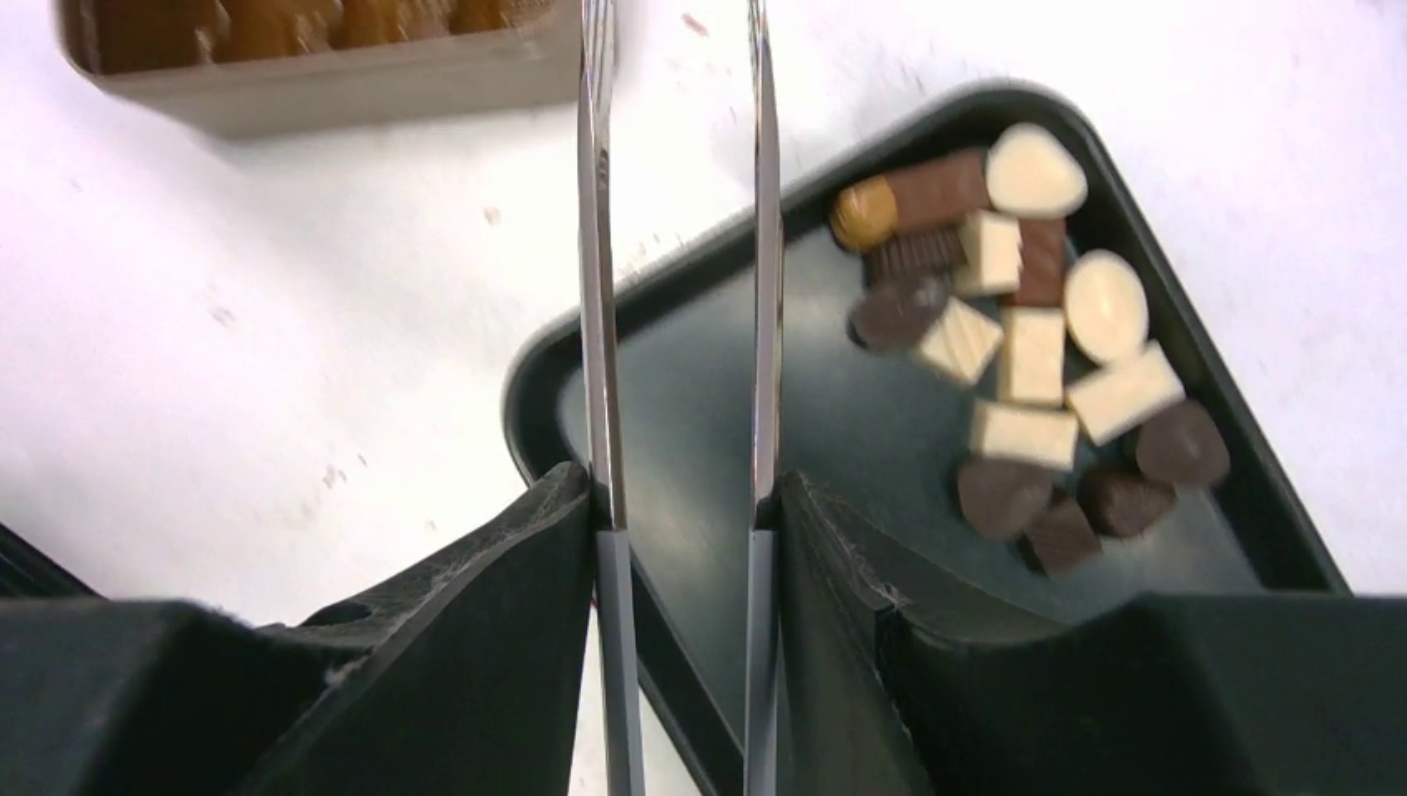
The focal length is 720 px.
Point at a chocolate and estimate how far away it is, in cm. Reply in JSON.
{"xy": [1004, 488], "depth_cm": 26.4}
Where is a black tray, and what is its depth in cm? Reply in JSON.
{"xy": [876, 418], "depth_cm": 28.3}
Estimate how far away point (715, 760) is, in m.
0.281
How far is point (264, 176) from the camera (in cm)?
30.1
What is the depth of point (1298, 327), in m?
0.269
